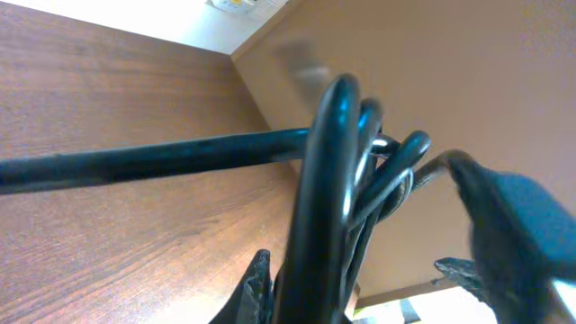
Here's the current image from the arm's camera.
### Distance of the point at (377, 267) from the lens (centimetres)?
82.7 cm

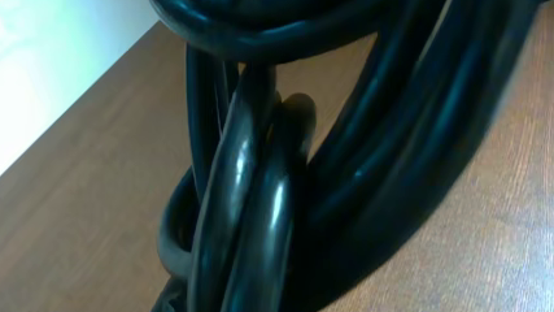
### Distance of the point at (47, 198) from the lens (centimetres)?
52.2 cm

